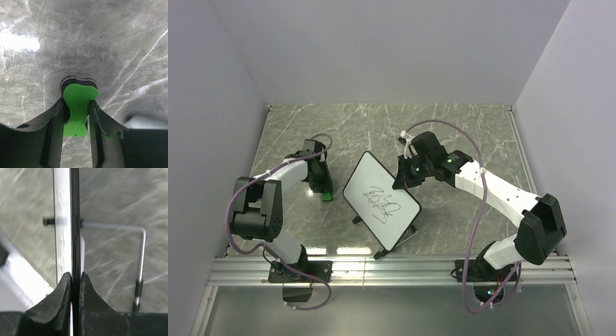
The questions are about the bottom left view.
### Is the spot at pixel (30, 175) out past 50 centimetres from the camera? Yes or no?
no

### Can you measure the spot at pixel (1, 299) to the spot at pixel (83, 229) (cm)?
~31.5 centimetres

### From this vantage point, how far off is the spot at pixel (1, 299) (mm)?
~488 millimetres

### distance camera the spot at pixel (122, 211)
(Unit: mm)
~277 millimetres

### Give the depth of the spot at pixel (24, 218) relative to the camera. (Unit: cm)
~38.3 centimetres

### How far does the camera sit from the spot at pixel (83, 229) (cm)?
~31.8 centimetres

